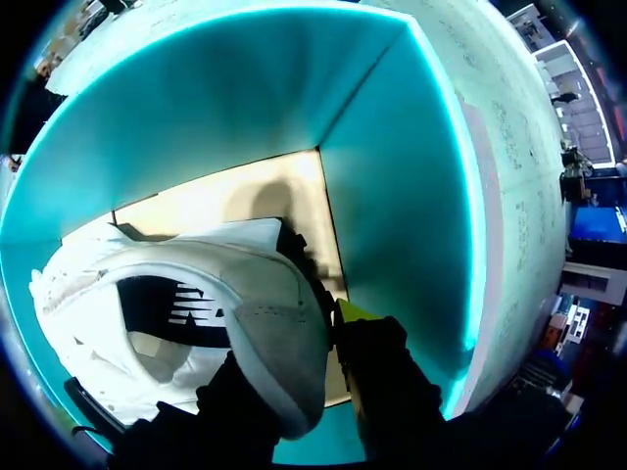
the point at (361, 294) vs the point at (345, 398) farther ... The point at (345, 398).
dist the point at (324, 186) to the point at (361, 294) ... 90 mm.
the point at (329, 287) observed depth ... 174 mm.
depth reading for the point at (316, 173) ... 165 mm.
range to the point at (324, 186) ... 167 mm.
viewer distance to the point at (170, 237) ... 144 mm.
